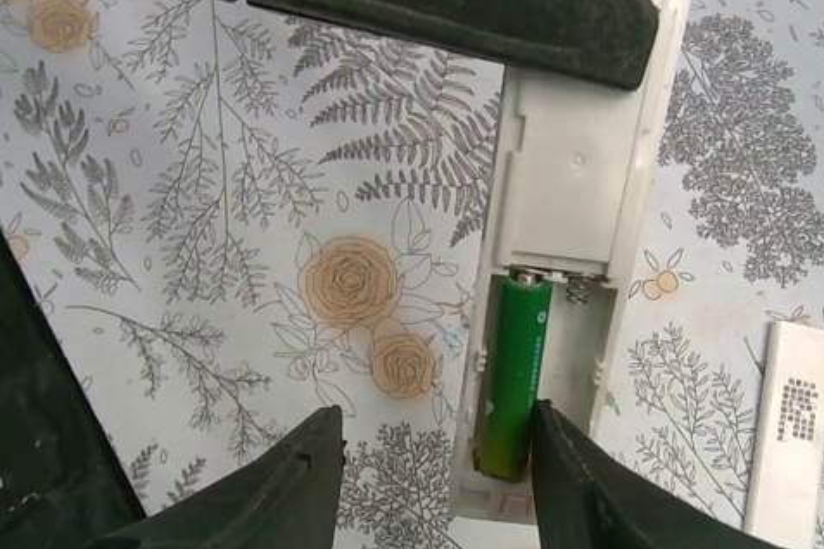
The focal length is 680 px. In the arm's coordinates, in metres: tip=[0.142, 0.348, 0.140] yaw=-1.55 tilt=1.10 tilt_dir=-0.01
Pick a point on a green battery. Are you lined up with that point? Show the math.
Green battery: at (524, 296)
Where the gripper would land if lowered vertically: (421, 455)
Offset right in the picture ≈ 0.014 m
Offset up in the picture ≈ 0.021 m
Picture right, in the arm's axes = (cos(yaw), sin(yaw)) = (cos(-1.55), sin(-1.55)) = (0.021, -1.000)
Picture up, in the arm's axes = (-sin(yaw), cos(yaw)) = (1.000, 0.021)
Move = offset right · picture right + offset up · picture up = 0.014 · (0.021, -1.000) + 0.021 · (1.000, 0.021) = (0.021, -0.014) m
New position = tip + move = (0.142, 0.348) + (0.021, -0.014) = (0.163, 0.334) m
Length of the move = √(0.021² + (-0.014)²) = 0.025 m
Lined up (within 0.02 m)? 0.025 ≥ 0.02, so no
